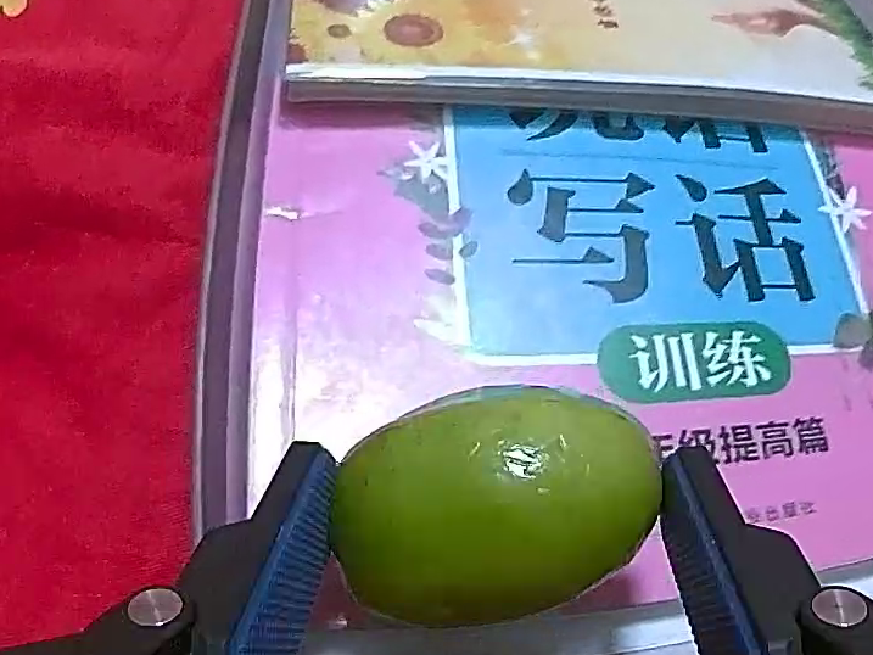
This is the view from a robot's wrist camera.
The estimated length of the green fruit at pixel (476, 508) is 2.0in.
